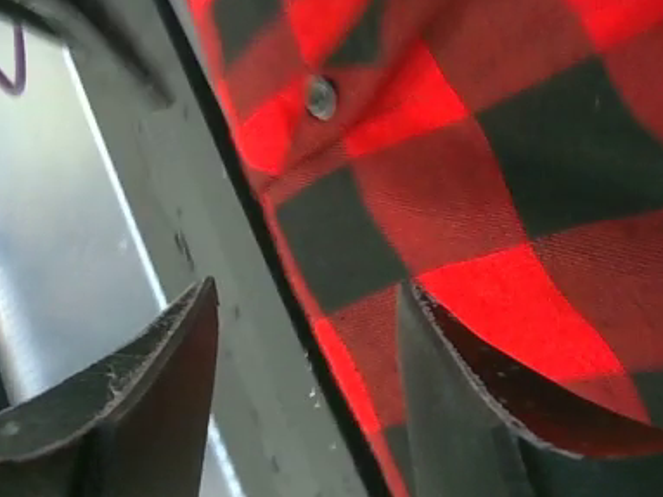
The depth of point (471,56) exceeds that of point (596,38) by 2 centimeters.
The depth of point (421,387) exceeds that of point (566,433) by 4 centimeters.
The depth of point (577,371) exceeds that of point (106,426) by 10 centimeters.
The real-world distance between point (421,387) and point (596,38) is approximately 9 centimeters.
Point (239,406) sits 38 centimeters from the camera.
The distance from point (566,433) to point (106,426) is 5 centimeters.
